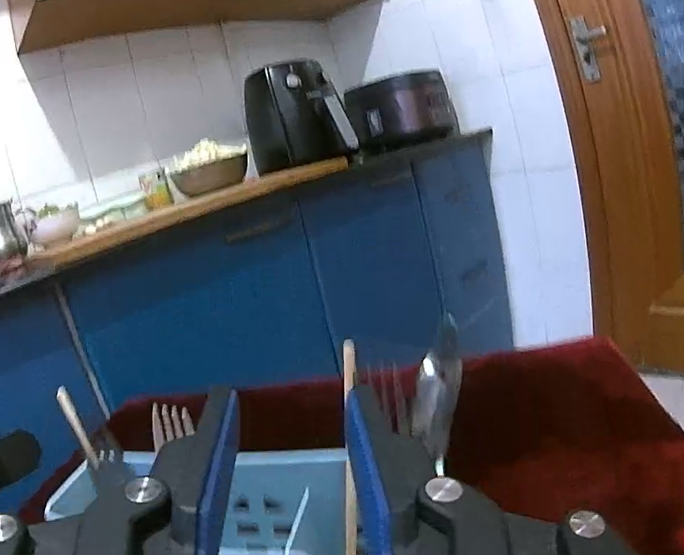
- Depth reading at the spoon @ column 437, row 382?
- 0.192 m
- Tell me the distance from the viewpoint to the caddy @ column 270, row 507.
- 0.229 m
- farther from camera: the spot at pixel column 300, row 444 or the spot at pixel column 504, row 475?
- The spot at pixel column 300, row 444
